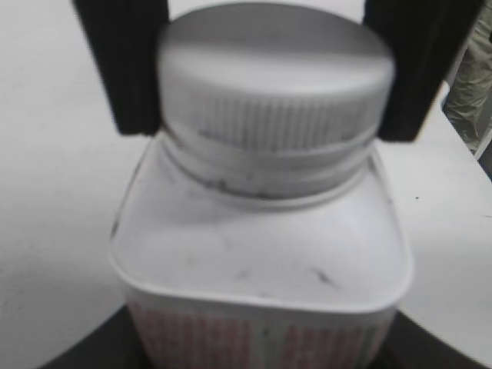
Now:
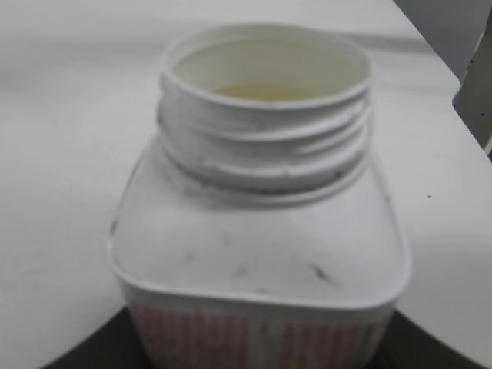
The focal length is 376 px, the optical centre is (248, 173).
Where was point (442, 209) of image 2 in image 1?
[435, 213]
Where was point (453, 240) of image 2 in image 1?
[445, 243]
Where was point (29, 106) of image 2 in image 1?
[21, 111]
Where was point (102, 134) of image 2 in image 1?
[95, 139]
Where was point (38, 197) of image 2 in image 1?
[29, 202]
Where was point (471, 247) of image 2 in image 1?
[464, 251]
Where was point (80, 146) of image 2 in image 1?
[72, 151]
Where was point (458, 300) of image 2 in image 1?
[451, 304]
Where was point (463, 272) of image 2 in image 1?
[456, 275]
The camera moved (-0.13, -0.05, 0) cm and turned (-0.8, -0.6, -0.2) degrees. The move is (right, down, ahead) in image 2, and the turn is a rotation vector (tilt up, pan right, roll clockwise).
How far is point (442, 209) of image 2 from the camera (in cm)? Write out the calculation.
In image 1: (435, 213)
Lens distortion: small
Without the rotation = (435, 213) rotated by (0.8, 0.6, 0.2) degrees = (440, 209)
Shift in x = 440 - 442 = -2 px, too small to triangulate
Estimated depth ≈ 21.1 cm
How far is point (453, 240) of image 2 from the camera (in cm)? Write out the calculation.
In image 1: (445, 243)
Lens distortion: small
Without the rotation = (445, 243) rotated by (0.8, 0.6, 0.2) degrees = (449, 239)
Shift in x = 449 - 453 = -4 px, too small to triangulate
Estimated depth ≈ 19.4 cm
